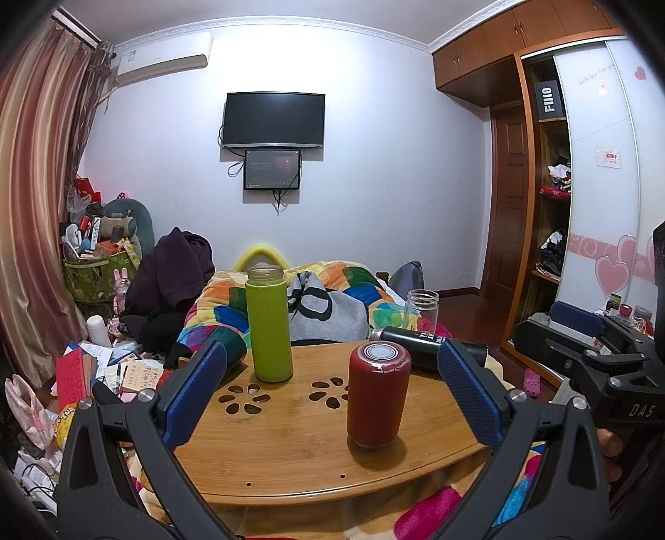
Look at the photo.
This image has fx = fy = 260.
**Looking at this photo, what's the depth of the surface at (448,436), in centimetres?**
24.4

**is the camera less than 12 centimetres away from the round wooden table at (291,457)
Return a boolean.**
False

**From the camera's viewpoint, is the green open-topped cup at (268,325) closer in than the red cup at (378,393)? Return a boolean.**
False

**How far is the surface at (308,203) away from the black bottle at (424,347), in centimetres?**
163.4

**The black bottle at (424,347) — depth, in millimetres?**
388

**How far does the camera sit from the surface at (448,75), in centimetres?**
161.6

